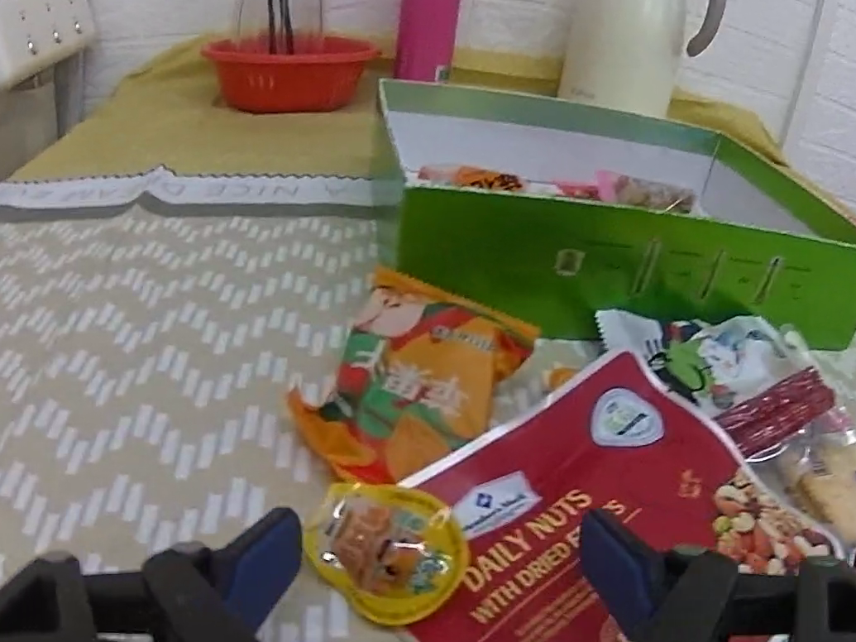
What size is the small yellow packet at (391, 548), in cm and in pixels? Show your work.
True span ≈ 4.5 cm
Edge pixels: (330, 488), (445, 601)
Span in the image = √((445 - 330)² + (601 - 488)²) = 161 px
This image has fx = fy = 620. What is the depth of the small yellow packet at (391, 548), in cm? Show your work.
Depth = focal length · true span / span in the image = 620 · 4.5 / 161 = 17.3 cm
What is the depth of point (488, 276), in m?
0.259
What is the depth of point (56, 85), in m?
0.594
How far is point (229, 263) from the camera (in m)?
0.301
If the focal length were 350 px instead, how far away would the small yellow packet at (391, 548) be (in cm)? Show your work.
Depth = focal length · true span / span in the image = 350 · 4.5 / 161 = 9.8 cm
